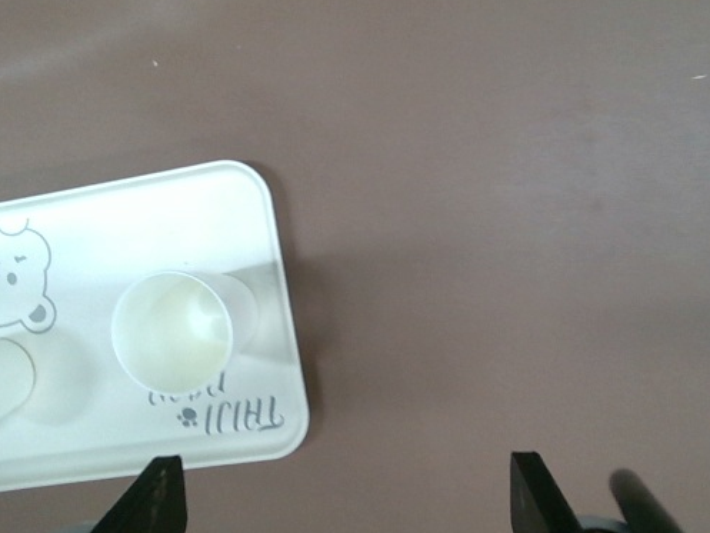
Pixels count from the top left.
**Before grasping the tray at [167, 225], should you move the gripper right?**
nope

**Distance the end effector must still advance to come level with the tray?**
257 mm

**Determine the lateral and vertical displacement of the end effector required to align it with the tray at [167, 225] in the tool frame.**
148 mm to the left, then 57 mm up

